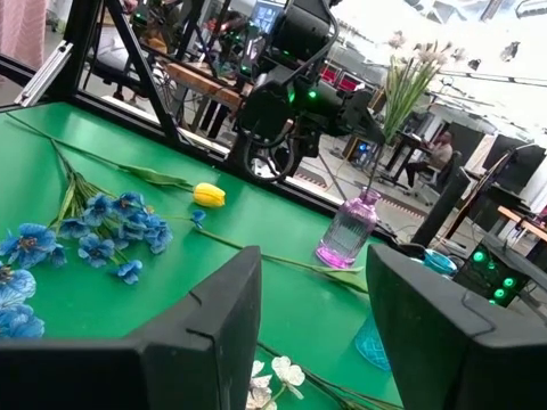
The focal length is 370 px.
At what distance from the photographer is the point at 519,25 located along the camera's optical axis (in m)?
4.54

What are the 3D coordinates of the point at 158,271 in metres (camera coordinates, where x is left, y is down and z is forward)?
(0.118, 0.068, 0.379)

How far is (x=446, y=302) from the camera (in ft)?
0.23

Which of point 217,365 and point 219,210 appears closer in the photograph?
point 217,365

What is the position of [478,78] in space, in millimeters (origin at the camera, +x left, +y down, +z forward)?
(-2703, -1680, 4854)

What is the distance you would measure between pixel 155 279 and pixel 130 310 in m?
0.05

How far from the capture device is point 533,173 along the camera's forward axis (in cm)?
383.8

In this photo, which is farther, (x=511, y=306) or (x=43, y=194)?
(x=511, y=306)

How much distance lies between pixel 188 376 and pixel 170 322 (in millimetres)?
17

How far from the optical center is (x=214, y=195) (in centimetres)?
55.8

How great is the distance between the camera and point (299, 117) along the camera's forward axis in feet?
1.71

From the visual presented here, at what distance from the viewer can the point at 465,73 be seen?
16.000 feet

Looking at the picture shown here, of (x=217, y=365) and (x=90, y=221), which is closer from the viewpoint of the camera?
(x=217, y=365)

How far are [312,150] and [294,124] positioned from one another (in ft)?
0.15

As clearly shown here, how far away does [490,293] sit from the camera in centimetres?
321.1

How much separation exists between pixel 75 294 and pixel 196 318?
0.29 m

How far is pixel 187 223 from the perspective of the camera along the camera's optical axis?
0.50 meters

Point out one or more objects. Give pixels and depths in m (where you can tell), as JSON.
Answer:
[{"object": "pink vase", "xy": [349, 229], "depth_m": 0.562}, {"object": "spray", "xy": [411, 68]}]
